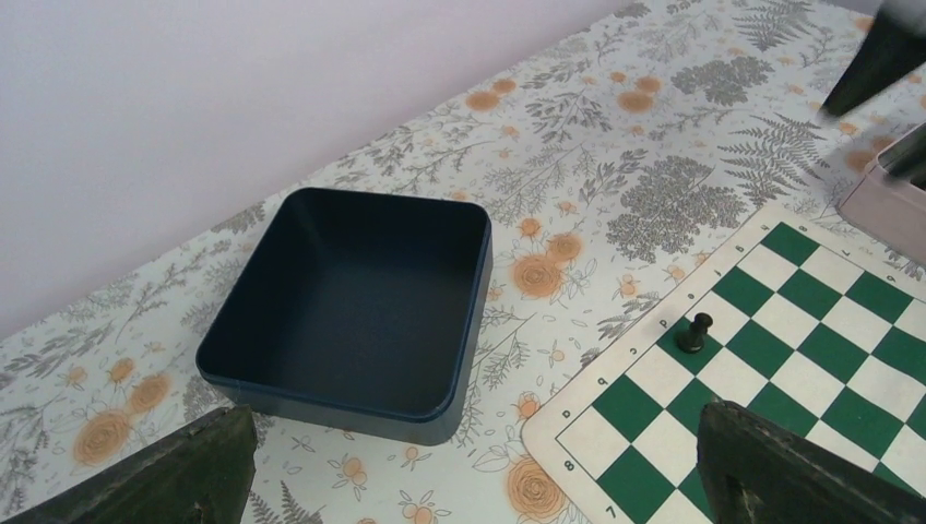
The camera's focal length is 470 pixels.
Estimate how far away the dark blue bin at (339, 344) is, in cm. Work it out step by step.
True size: about 19.2 cm
Edges: (321, 424), (367, 193)
Apparent size = sqrt((367 - 321)^2 + (424 - 193)^2) = 236 px
Distance from the camera = focal length * true size / apparent size = 470 * 19.2 / 236 = 38.2 cm
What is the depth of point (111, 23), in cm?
34.4
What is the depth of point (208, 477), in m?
0.080
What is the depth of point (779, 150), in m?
0.490
